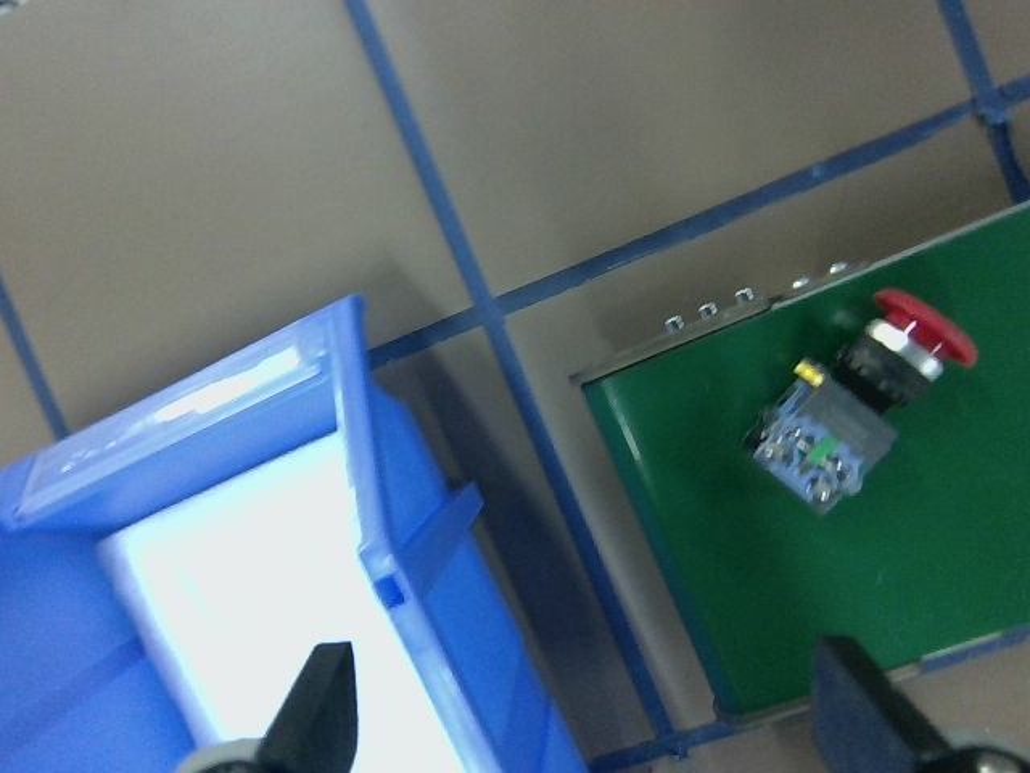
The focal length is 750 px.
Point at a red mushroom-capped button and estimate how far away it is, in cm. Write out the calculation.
Position in the image: (910, 314)
Edge pixels: (879, 292), (975, 361)
Size in the image = sqrt((975 - 879)^2 + (361 - 292)^2) = 118 px
Real size: about 4.3 cm
Depth = focal length * real size / size in the image = 750 * 4.3 / 118 = 27.3 cm
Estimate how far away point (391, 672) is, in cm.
37.3
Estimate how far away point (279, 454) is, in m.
0.37
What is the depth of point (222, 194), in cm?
37.4
